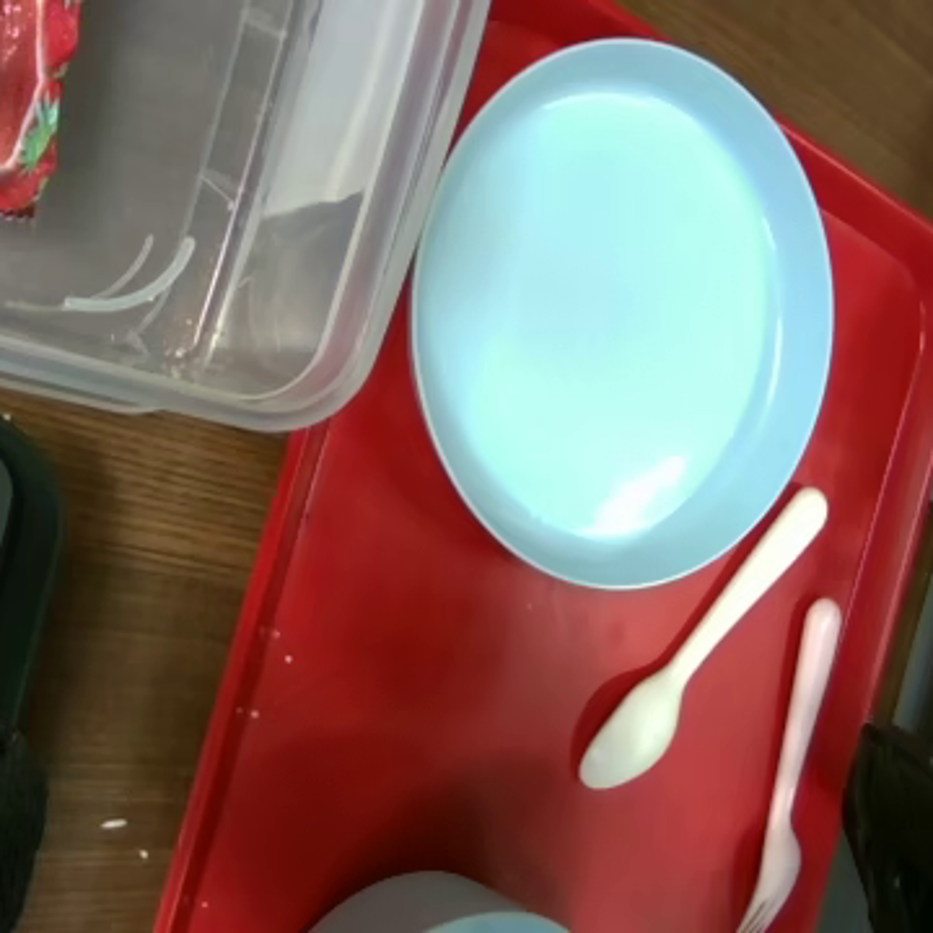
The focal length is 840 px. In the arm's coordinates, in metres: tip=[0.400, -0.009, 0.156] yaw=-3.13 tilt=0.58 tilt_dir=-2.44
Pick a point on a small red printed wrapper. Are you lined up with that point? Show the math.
Small red printed wrapper: pixel (3, 117)
Spot straight below the gripper: (178, 533)
Gap right in the image ≈ -0.042 m
Gap up in the image ≈ 0.105 m
Image right, in the arm's axes = (cos(yaw), sin(yaw)) = (cos(-3.13), sin(-3.13)) = (-1.000, -0.012)
Image up, in the arm's axes = (-sin(yaw), cos(yaw)) = (0.012, -1.000)
Move = gap right * image right + gap up * image up = -0.042 * (-1.000, -0.012) + 0.105 * (0.012, -1.000) = (0.043, -0.104) m
Target = tip + move = (0.400, -0.009) + (0.043, -0.104) = (0.443, -0.113) m
Length of the move = sqrt(0.043^2 + (-0.104)^2) = 0.113 m
Lined up (within 0.02 m)? 0.113 >= 0.02, so no
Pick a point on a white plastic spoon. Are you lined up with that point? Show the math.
White plastic spoon: pixel (703, 646)
Spot straight below the gripper: (178, 533)
Gap right in the image ≈ 0.201 m
Gap up in the image ≈ -0.059 m
Image right, in the arm's axes = (cos(yaw), sin(yaw)) = (cos(-3.13), sin(-3.13)) = (-1.000, -0.012)
Image up, in the arm's axes = (-sin(yaw), cos(yaw)) = (0.012, -1.000)
Move = gap right * image right + gap up * image up = 0.201 * (-1.000, -0.012) + (-0.059) * (0.012, -1.000) = (-0.202, 0.057) m
Target = tip + move = (0.400, -0.009) + (-0.202, 0.057) = (0.198, 0.048) m
Length of the move = sqrt((-0.202)^2 + 0.057^2) = 0.210 m
Lined up (within 0.02 m)? 0.210 >= 0.02, so no
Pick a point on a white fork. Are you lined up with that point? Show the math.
White fork: pixel (794, 752)
Spot straight below the gripper: (178, 533)
Gap right in the image ≈ 0.262 m
Gap up in the image ≈ -0.117 m
Image right, in the arm's axes = (cos(yaw), sin(yaw)) = (cos(-3.13), sin(-3.13)) = (-1.000, -0.012)
Image up, in the arm's axes = (-sin(yaw), cos(yaw)) = (0.012, -1.000)
Move = gap right * image right + gap up * image up = 0.262 * (-1.000, -0.012) + (-0.117) * (0.012, -1.000) = (-0.263, 0.114) m
Target = tip + move = (0.400, -0.009) + (-0.263, 0.114) = (0.137, 0.105) m
Length of the move = sqrt((-0.263)^2 + 0.114^2) = 0.287 m
Lined up (within 0.02 m)? 0.287 >= 0.02, so no
